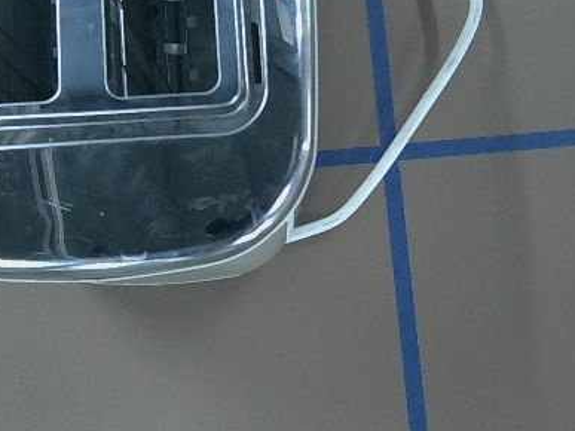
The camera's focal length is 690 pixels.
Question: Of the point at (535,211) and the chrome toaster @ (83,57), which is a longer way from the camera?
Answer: The point at (535,211) is the more distant one.

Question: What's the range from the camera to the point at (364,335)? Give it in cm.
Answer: Its depth is about 39.8 centimetres.

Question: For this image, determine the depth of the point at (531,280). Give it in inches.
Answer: 15.8 inches or so.

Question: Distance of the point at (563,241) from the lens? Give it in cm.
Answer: Around 40.4 centimetres.

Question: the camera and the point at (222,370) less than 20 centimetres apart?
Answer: No.

